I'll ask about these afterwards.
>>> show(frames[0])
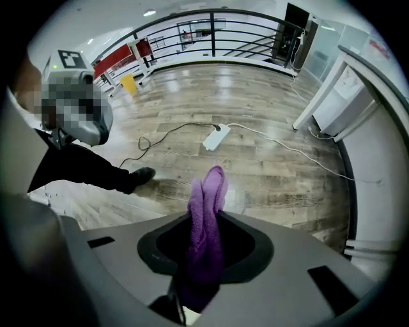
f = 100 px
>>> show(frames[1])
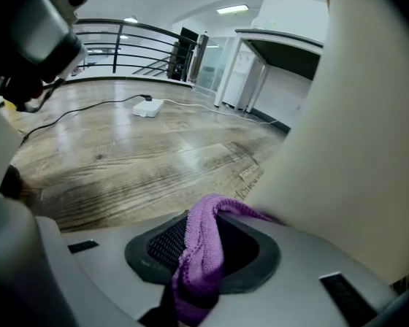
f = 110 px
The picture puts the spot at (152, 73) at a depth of 236 cm.
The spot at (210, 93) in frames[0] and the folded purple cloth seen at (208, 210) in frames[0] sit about 113 cm from each other.
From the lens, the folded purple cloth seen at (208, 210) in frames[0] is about 8 cm away.
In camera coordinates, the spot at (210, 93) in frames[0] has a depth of 88 cm.
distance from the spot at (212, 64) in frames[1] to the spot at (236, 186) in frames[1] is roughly 280 cm
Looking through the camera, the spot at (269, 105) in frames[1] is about 124 cm away.
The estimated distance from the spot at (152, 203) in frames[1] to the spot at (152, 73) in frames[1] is 364 cm.
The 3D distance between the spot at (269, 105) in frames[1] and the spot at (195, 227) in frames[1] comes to 167 cm.
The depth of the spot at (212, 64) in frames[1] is 193 cm.
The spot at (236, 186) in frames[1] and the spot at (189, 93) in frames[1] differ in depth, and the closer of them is the spot at (236, 186) in frames[1].
